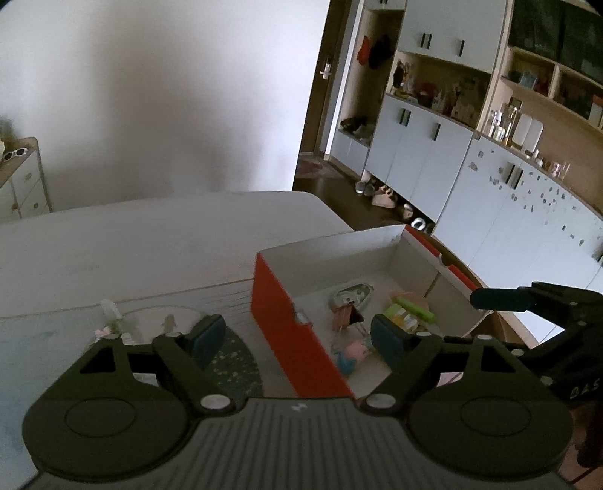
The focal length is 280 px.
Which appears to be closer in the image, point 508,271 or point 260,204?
point 260,204

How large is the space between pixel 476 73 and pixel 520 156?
826 millimetres

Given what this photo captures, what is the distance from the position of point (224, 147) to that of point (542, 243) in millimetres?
1818

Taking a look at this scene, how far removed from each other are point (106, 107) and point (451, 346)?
3.986ft

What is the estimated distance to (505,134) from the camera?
142.4 cm

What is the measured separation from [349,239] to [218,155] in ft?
3.186

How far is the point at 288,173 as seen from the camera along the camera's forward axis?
1.393 meters

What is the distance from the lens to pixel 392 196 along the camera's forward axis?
7.673 ft

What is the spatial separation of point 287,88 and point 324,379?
3.937 ft

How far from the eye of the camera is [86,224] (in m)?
0.441

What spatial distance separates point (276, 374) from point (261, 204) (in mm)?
390

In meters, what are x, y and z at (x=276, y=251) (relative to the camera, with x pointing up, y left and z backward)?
(0.001, 0.027, -0.336)

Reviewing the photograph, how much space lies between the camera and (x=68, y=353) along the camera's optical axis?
0.825ft

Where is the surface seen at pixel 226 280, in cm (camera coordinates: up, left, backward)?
(-4.1, 11.0, -41.7)

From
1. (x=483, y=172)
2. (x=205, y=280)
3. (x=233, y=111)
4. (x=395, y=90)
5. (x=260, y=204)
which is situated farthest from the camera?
(x=395, y=90)

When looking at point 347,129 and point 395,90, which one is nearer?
point 395,90

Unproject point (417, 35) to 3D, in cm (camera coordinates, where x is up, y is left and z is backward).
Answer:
(171.0, -92.6, -159.5)

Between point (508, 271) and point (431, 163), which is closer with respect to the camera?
point (508, 271)

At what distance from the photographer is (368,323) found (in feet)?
1.292

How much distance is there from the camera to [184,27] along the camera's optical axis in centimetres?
73.8

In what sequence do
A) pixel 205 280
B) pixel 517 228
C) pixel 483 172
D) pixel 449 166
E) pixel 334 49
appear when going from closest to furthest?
pixel 205 280 < pixel 517 228 < pixel 483 172 < pixel 449 166 < pixel 334 49

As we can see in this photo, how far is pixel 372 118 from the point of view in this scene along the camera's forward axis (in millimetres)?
2583

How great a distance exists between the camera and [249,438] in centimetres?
4.6
